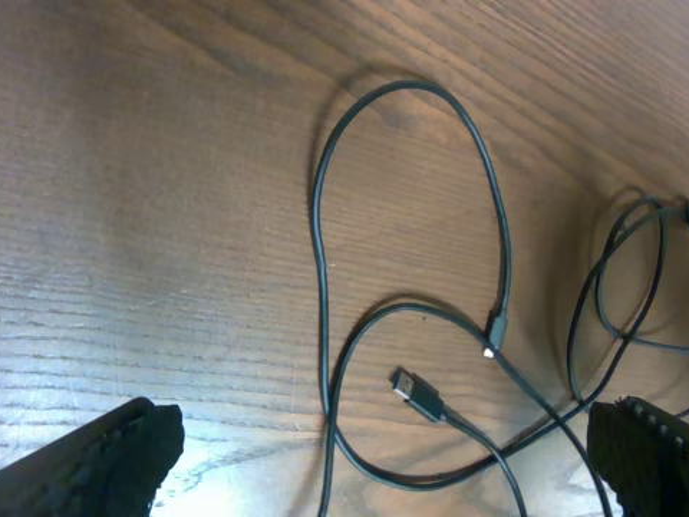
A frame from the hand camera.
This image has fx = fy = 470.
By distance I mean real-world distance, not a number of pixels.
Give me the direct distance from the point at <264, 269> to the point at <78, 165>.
9.2 centimeters
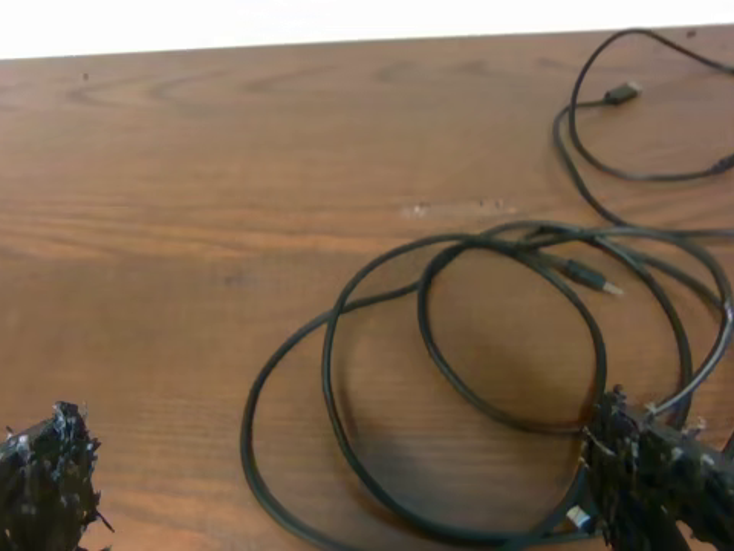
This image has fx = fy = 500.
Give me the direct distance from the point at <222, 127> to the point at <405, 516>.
36.5 centimeters
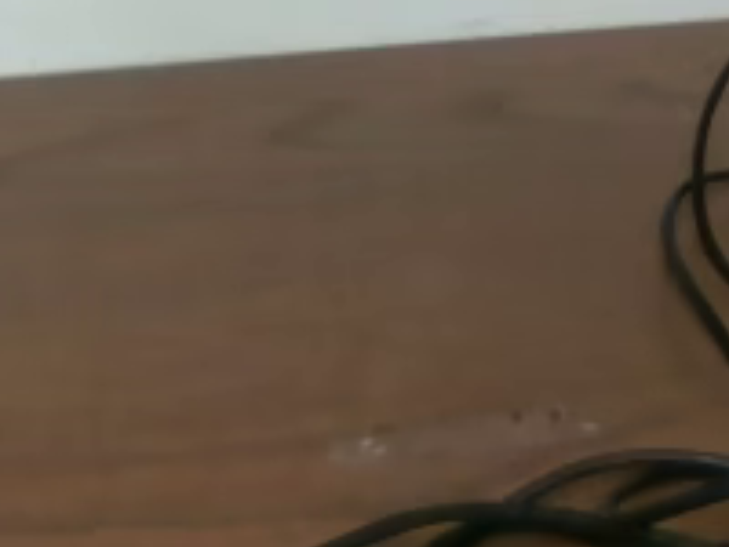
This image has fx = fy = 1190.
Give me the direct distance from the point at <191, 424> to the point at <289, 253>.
9.9 centimeters
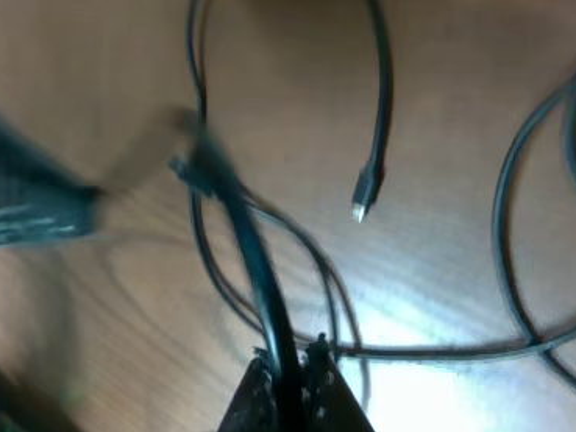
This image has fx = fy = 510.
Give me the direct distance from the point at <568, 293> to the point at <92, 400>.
34.9 centimeters
